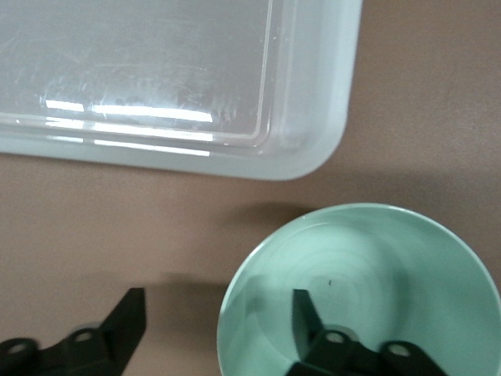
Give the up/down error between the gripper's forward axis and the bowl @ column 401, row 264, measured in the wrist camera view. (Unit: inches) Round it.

Go 1 in up.

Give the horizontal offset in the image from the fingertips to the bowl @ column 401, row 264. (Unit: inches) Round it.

Should be 4 in to the right.

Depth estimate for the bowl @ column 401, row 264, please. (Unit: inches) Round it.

7 in or so.

